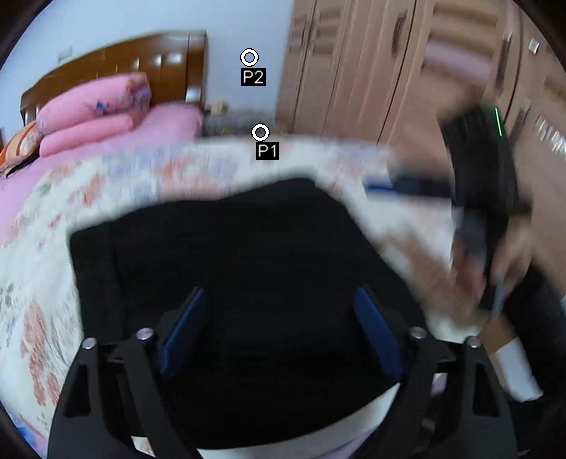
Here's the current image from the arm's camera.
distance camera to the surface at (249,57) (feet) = 4.0
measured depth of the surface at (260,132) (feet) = 4.3
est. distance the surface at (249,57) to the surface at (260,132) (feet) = 2.2
